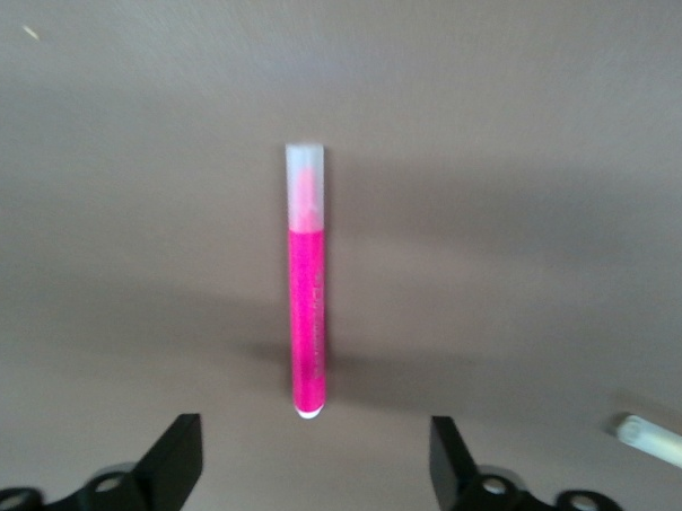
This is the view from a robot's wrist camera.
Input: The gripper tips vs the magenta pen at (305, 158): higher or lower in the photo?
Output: lower
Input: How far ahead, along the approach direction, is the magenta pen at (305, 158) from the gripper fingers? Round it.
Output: 2cm
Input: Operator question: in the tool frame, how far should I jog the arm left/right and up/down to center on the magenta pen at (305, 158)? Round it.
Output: left: 1cm, up: 10cm
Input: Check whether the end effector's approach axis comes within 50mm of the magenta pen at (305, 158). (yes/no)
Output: no
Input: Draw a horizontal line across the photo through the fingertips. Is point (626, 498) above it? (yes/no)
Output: no
